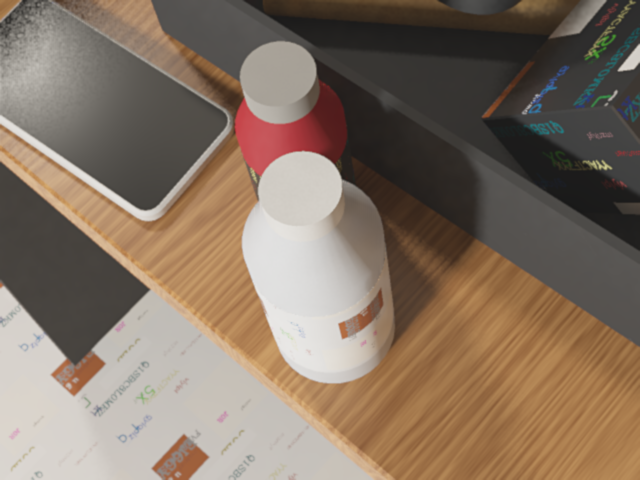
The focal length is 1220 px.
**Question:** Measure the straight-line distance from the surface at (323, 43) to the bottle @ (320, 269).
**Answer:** 0.203 m.

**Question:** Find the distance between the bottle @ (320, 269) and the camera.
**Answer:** 0.452 m.

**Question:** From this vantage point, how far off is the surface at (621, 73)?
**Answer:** 0.480 m.

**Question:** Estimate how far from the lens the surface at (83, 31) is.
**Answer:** 0.633 m.

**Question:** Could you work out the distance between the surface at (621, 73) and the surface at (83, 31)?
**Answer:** 0.289 m.

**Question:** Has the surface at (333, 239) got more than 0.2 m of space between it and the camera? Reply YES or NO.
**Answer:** YES.

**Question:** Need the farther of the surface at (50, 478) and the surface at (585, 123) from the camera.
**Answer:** The surface at (50, 478).

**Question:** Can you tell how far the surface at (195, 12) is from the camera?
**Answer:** 0.586 m.

